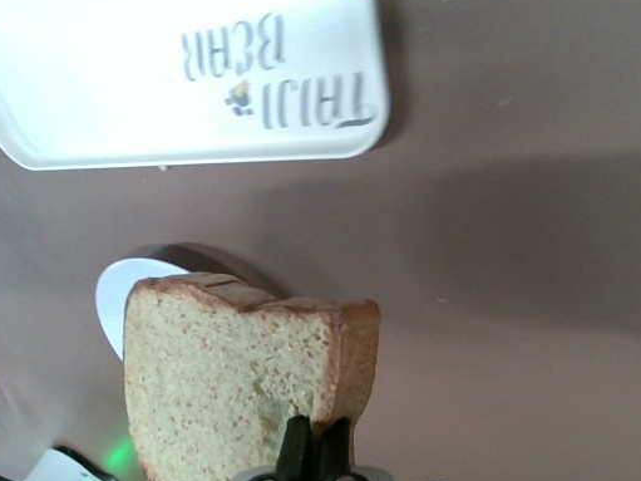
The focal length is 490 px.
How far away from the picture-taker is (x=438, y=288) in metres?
0.331

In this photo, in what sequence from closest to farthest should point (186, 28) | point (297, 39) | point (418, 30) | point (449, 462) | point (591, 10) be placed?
point (591, 10)
point (418, 30)
point (297, 39)
point (186, 28)
point (449, 462)

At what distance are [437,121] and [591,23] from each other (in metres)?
0.087

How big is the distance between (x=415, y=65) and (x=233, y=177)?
160 mm

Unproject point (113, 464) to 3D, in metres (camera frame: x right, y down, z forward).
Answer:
(-0.332, 0.360, 0.780)

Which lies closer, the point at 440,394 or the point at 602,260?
the point at 602,260

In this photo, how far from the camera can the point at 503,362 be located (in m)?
0.336

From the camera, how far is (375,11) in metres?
0.262

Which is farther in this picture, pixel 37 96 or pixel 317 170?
pixel 37 96

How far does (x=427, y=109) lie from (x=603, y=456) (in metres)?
0.284

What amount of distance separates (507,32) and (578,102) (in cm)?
5.0

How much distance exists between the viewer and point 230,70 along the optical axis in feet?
1.052

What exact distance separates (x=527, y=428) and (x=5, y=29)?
503mm

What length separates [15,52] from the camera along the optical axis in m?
0.400

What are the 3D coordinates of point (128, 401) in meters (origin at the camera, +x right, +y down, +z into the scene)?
(-0.089, 0.075, 0.228)

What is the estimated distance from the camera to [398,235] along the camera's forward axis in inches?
12.81

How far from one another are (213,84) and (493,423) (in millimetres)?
326

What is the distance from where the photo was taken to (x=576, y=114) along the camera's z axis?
240 millimetres

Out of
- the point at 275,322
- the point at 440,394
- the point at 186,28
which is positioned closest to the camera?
the point at 275,322

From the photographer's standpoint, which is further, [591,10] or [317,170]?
[317,170]

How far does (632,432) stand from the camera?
315 mm

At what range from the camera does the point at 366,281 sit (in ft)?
1.173

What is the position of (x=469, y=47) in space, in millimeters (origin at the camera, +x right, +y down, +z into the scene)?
(77, -99, 249)
